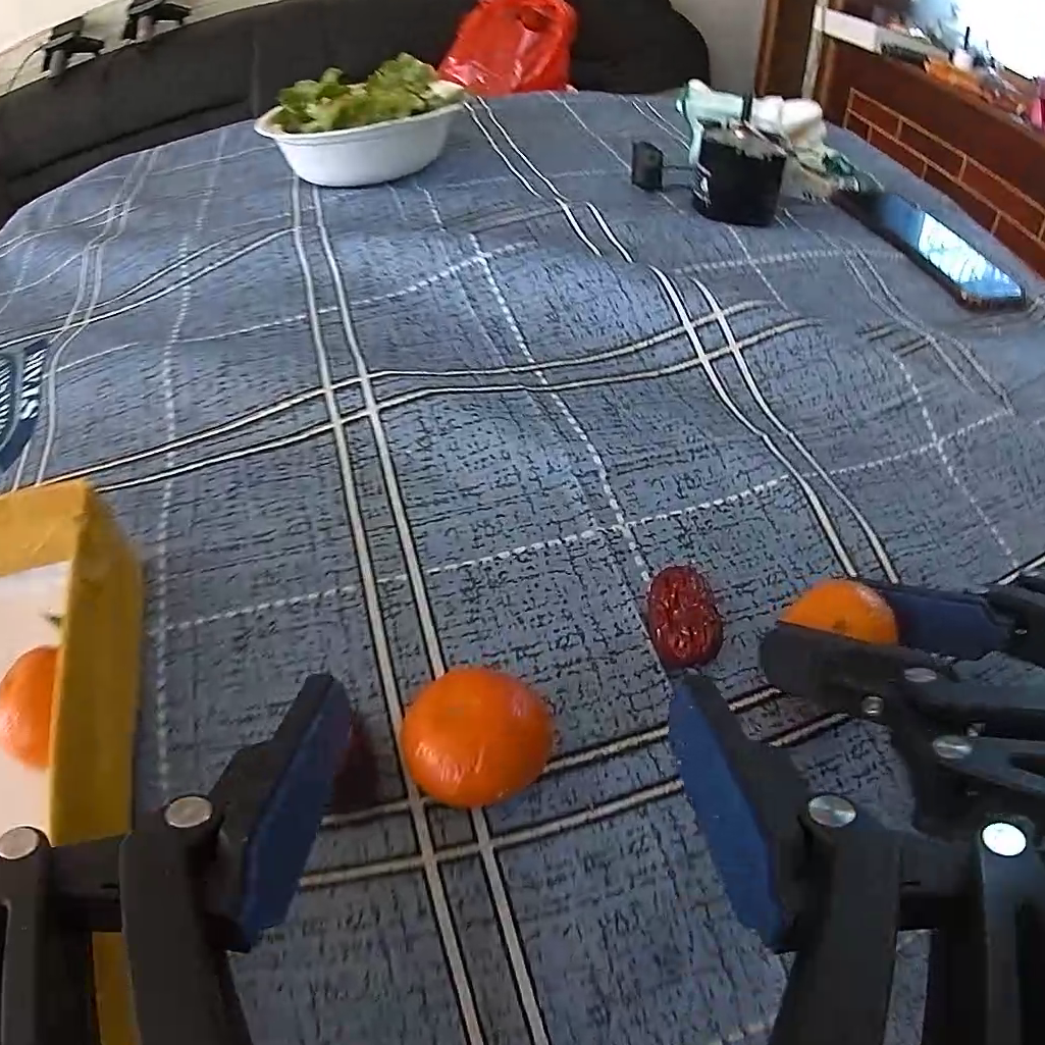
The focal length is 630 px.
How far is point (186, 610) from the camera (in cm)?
18.1
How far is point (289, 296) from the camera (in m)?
0.281
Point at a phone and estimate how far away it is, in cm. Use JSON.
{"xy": [985, 288], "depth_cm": 30.1}
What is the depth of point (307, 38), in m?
0.976
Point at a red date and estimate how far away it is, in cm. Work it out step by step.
Location: (685, 624)
Opposite edges: (647, 625), (716, 608)
Size in the image = √((716 - 647)² + (625 - 608)²) = 71 px
Physical size ≈ 2.0 cm
Depth = focal length · physical size / size in the image = 630 · 2.0 / 71 = 17.7 cm
